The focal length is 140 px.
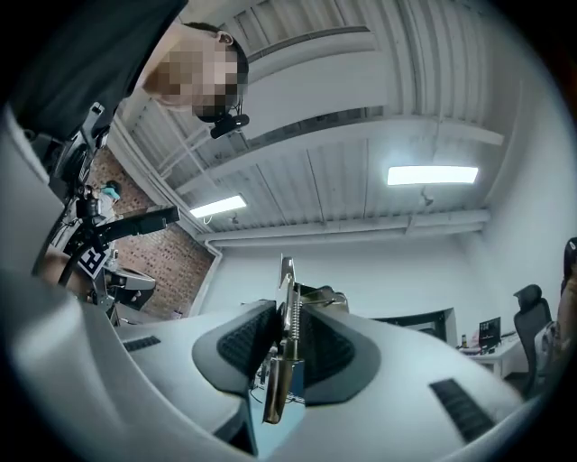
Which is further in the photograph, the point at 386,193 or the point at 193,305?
the point at 193,305

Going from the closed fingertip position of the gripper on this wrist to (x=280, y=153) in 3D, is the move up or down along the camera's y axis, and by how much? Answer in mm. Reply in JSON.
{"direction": "up", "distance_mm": 846}

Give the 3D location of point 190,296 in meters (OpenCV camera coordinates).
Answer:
(-2.077, 1.381, 2.359)

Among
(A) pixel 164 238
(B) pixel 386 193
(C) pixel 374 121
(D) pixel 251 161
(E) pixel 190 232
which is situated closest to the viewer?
(C) pixel 374 121

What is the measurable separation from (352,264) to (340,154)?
1.612 meters

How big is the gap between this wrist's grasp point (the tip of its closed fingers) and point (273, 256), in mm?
2586

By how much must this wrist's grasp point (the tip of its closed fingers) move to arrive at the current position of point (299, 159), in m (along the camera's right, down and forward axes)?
(0.147, -0.966, 1.497)

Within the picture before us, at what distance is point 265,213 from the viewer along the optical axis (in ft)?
8.199

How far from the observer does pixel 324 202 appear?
6.803 feet

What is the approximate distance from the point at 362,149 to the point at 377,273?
1728 mm

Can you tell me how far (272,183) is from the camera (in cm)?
196.2

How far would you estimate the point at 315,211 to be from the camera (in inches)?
89.02

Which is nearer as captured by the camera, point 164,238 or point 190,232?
point 164,238

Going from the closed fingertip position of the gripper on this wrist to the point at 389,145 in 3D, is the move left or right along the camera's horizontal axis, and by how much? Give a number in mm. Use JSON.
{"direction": "right", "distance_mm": 1161}

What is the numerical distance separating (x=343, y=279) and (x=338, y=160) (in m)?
1.683

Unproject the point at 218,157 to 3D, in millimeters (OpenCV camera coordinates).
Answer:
(-1001, -1055, 1682)

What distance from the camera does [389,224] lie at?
149.7 centimetres

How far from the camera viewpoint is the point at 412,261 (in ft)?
5.458

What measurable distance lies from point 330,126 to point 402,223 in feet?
4.640

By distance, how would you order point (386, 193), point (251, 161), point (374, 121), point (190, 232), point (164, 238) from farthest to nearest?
point (190, 232) > point (164, 238) > point (386, 193) > point (251, 161) > point (374, 121)

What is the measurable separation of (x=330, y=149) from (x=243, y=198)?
1.199 meters

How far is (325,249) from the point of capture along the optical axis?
235.7cm

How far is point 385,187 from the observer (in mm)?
1626

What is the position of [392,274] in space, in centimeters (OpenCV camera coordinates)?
(154.6, 64.8, 169.0)

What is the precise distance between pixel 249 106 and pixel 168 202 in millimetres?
2213

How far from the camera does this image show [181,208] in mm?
2114

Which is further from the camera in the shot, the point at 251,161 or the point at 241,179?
the point at 241,179
